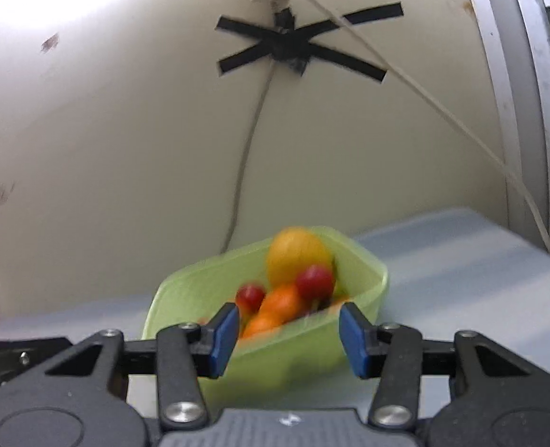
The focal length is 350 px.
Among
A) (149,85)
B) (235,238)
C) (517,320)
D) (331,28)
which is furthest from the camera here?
(235,238)

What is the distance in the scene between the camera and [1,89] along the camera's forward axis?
39.6cm

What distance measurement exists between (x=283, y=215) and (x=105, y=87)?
285mm

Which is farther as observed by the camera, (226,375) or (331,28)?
(331,28)

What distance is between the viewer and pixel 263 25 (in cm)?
36.5

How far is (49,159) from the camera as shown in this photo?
42.9 cm

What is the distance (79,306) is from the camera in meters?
0.498

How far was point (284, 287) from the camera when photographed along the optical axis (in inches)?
11.38

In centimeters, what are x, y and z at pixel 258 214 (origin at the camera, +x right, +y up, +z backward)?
(-2.0, 1.1, -44.2)

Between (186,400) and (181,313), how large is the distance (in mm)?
264

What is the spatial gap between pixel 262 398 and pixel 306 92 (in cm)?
32.3

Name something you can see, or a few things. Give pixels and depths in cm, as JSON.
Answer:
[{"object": "red tomato", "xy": [313, 282], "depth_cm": 25.6}, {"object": "basket", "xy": [267, 364], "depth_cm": 19.7}, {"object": "large fruit", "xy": [296, 254], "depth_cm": 29.0}]

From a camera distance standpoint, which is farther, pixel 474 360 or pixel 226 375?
pixel 226 375

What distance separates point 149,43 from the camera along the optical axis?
37.7cm

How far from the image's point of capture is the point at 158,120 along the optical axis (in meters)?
0.409

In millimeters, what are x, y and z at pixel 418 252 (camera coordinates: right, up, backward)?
(145, -29, -340)

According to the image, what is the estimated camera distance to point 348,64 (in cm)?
37.6

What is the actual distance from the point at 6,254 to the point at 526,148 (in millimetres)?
797
